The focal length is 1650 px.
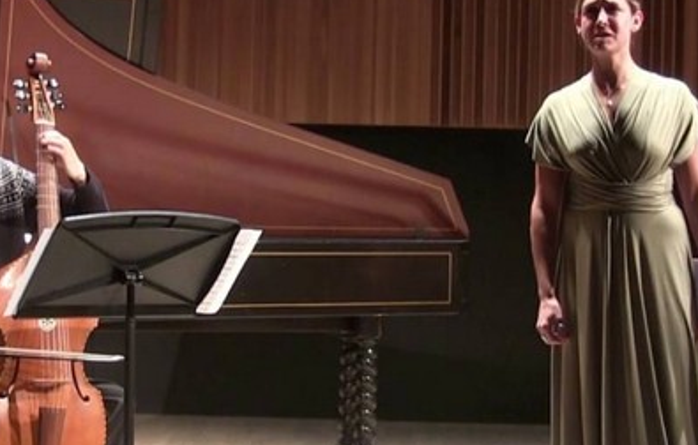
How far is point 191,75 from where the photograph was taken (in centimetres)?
690

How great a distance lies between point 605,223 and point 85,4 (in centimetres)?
198

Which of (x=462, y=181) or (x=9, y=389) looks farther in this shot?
(x=462, y=181)

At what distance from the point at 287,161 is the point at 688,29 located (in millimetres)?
2455

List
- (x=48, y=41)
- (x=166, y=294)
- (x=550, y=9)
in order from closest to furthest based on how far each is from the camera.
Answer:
(x=166, y=294) → (x=48, y=41) → (x=550, y=9)

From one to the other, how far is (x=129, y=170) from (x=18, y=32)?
549mm

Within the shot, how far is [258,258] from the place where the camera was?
16.3 feet

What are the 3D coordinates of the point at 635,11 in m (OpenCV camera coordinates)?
(0.60, -0.44, 3.49)

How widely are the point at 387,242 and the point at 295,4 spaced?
202cm

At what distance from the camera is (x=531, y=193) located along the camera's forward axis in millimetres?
7090

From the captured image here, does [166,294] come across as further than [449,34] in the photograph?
No

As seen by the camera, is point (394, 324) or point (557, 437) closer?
point (557, 437)

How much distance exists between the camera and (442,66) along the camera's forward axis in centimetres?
690

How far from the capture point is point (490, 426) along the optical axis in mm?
7053

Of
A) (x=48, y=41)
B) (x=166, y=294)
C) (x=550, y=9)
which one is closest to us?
(x=166, y=294)

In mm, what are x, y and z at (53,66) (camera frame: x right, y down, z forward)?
(-840, -445, 4661)

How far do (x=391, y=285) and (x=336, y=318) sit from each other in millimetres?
235

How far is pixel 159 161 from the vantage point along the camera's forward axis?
4.89 meters

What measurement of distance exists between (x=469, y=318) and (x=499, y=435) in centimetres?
59

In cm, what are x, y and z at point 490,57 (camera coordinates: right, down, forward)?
(59, -69, 688)

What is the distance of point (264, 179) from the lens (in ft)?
16.6

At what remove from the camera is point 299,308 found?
16.5 feet

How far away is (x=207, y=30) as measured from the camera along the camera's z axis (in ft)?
22.6
